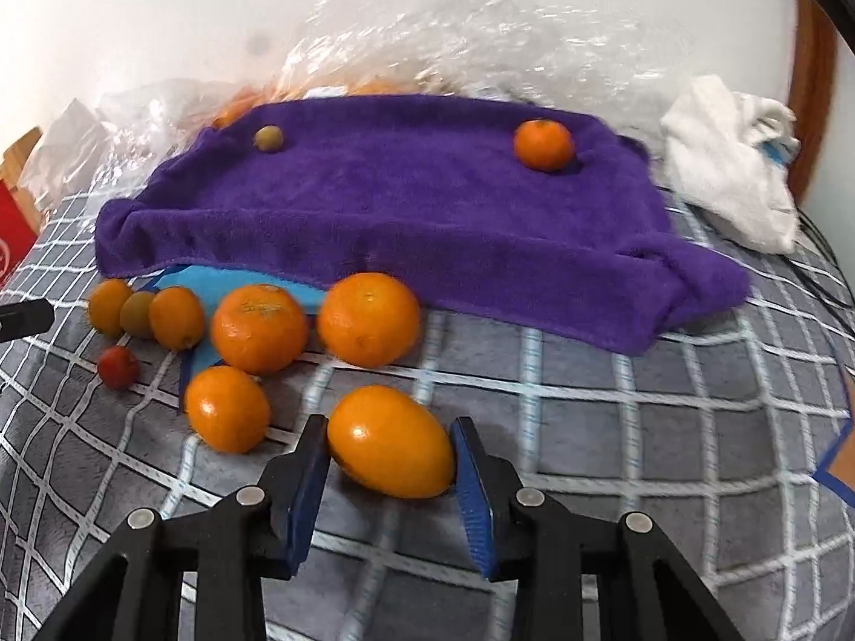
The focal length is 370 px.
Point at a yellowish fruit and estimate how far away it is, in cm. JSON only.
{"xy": [387, 442], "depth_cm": 10.0}
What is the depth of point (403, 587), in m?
0.097
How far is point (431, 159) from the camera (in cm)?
25.8
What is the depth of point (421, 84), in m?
0.325
